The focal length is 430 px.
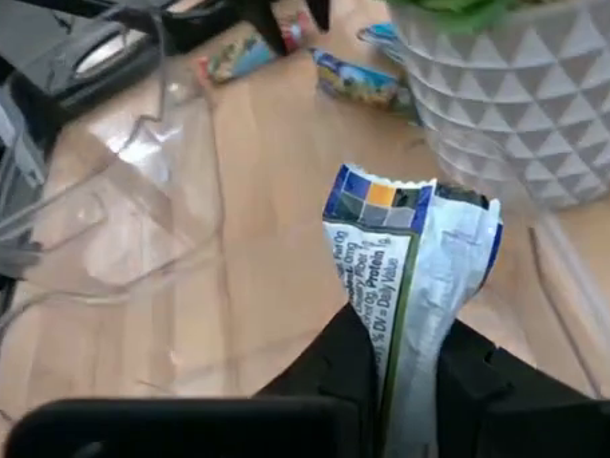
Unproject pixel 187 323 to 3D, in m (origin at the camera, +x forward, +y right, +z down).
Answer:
(0.320, -0.084, 0.068)

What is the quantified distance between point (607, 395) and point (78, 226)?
468 mm

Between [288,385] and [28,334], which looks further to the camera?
[28,334]

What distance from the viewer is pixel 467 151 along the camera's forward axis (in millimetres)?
219

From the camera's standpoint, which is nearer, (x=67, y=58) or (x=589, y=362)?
(x=589, y=362)

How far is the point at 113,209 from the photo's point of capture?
44.9 centimetres

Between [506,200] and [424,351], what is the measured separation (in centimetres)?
19.2

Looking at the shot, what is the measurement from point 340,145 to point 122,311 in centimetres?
22.1

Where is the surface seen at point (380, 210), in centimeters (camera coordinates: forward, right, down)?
(8.5, 1.5, -0.4)

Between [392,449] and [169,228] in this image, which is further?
[169,228]

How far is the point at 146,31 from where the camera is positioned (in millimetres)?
543

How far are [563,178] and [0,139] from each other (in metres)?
0.710

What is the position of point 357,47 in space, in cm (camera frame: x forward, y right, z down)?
(41.6, 5.2, -17.5)

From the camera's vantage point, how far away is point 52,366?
1.181 feet

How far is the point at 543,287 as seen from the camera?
0.215 metres

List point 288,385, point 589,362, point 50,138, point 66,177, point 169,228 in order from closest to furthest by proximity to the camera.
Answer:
point 288,385
point 589,362
point 169,228
point 66,177
point 50,138

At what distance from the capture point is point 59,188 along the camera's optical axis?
1.719ft

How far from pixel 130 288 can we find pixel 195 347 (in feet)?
0.333

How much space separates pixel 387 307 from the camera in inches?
3.07

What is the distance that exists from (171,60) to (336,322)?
1.863 ft

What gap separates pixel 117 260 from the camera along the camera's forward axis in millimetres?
399

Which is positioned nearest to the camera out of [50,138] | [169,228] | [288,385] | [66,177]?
[288,385]

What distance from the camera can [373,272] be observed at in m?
0.080
